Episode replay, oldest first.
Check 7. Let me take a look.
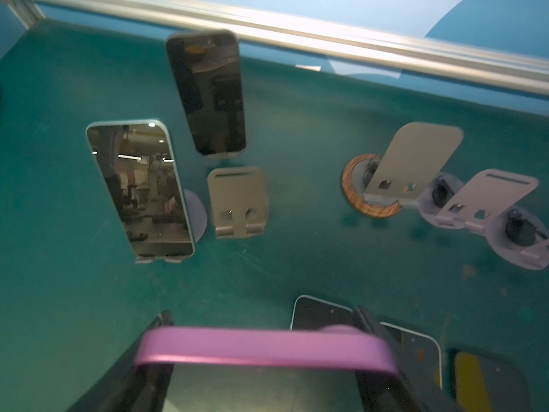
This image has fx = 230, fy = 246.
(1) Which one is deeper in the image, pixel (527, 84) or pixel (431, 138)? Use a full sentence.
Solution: In this photo, of pixel (431, 138) and pixel (527, 84), the more distant one is pixel (527, 84).
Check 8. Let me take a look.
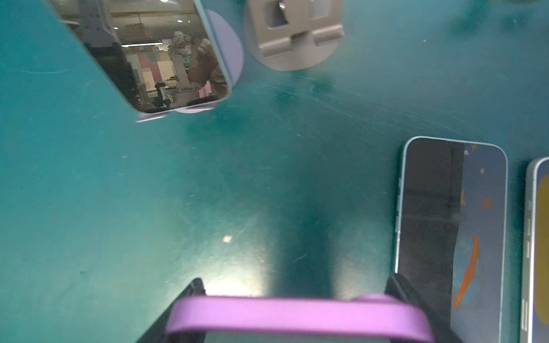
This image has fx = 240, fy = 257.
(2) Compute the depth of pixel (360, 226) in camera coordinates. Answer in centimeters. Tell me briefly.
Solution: Pixel (360, 226) appears at a camera distance of 17.6 centimetres.
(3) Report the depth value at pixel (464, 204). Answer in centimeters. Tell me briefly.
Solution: The range from the camera to pixel (464, 204) is 16.2 centimetres.
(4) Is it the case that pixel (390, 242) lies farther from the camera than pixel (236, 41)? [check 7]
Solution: yes
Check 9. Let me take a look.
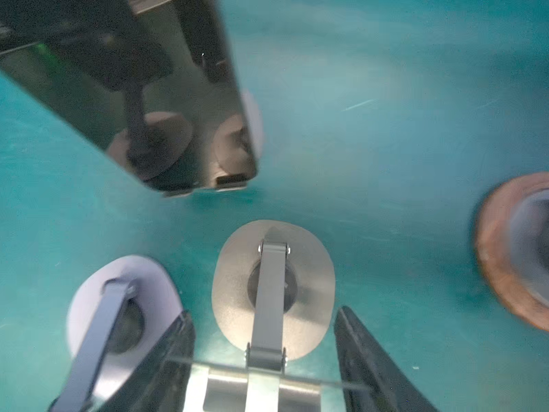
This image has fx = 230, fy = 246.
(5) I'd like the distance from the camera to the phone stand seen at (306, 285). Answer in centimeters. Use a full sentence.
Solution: Seen from the camera, the phone stand seen at (306, 285) lies at a depth of 16.0 centimetres.
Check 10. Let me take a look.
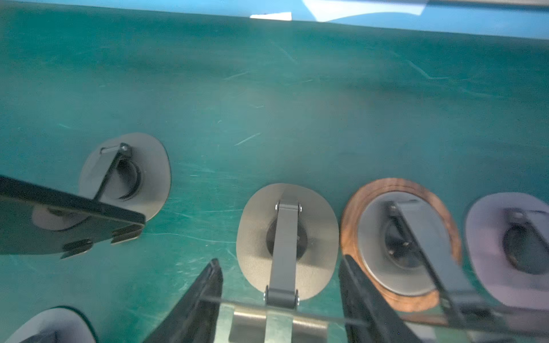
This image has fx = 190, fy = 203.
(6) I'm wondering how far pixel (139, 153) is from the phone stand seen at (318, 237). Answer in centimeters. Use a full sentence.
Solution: The segment joining the phone stand seen at (318, 237) and pixel (139, 153) has a length of 17.6 centimetres.
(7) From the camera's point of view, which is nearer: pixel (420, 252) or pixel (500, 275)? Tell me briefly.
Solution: Depth-wise, of pixel (420, 252) and pixel (500, 275), the nearer is pixel (420, 252).
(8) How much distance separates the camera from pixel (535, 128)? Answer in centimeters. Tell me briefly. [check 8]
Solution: The range from the camera to pixel (535, 128) is 16.4 centimetres.
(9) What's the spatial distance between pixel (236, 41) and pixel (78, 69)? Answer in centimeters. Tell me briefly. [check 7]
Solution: Straight-line distance, pixel (236, 41) to pixel (78, 69): 38.5 centimetres.
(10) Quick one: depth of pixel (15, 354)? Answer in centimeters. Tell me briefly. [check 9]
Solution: Pixel (15, 354) sits 16.2 centimetres from the camera.
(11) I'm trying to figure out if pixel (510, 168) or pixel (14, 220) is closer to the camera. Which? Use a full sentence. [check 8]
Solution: Looking at pixel (510, 168) and pixel (14, 220), the camera sits closer to pixel (510, 168).
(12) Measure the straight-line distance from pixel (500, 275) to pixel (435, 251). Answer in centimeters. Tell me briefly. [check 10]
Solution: The straight-line distance between pixel (500, 275) and pixel (435, 251) is 9.1 centimetres.
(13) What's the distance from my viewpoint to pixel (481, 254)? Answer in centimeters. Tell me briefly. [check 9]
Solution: Along the camera's viewing axis, pixel (481, 254) is 15.8 centimetres out.
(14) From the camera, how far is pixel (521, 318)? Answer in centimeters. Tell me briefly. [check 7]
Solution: Pixel (521, 318) has a depth from the camera of 30.6 centimetres.
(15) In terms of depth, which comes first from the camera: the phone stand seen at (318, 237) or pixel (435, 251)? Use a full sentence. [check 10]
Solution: Of pixel (435, 251) and the phone stand seen at (318, 237), the one nearer the lens is pixel (435, 251).
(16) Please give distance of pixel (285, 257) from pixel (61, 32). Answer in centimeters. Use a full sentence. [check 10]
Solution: In the real scene, pixel (285, 257) and pixel (61, 32) are separated by 32.6 centimetres, point to point.
